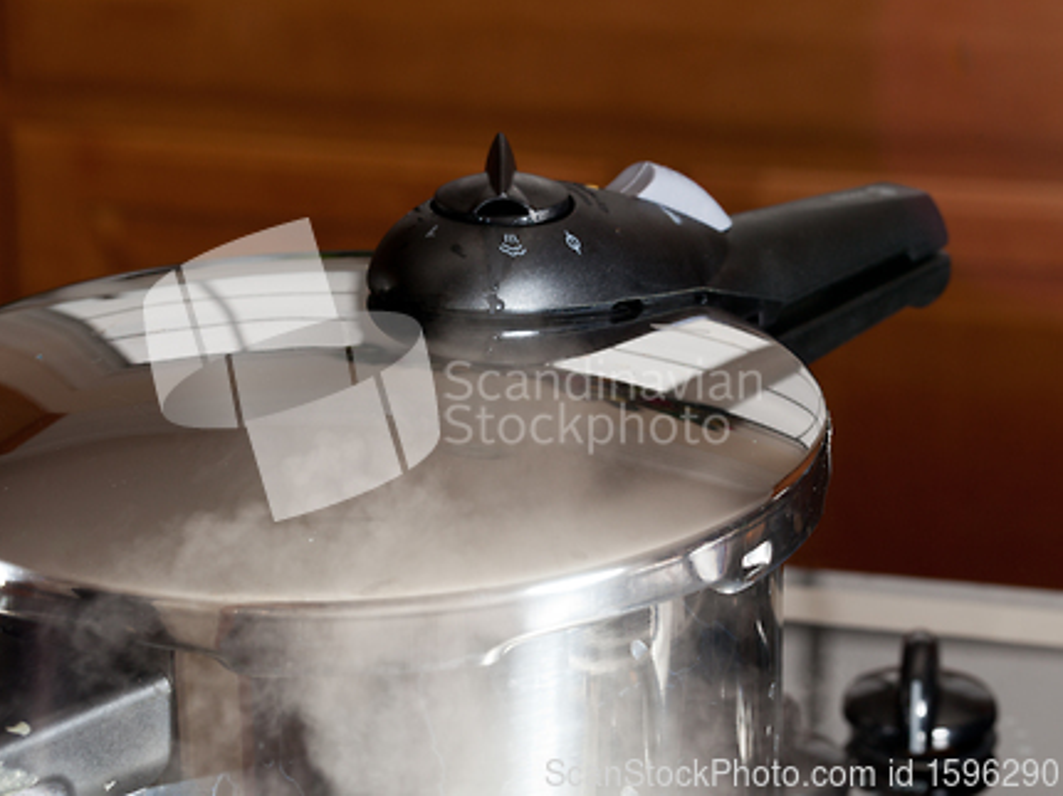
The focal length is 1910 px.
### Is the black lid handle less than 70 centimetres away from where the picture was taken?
yes

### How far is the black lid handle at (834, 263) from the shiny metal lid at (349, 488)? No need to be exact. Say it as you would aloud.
twenty-one centimetres

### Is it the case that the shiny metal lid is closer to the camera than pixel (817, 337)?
yes

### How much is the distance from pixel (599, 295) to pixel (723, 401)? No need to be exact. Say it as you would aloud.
four centimetres

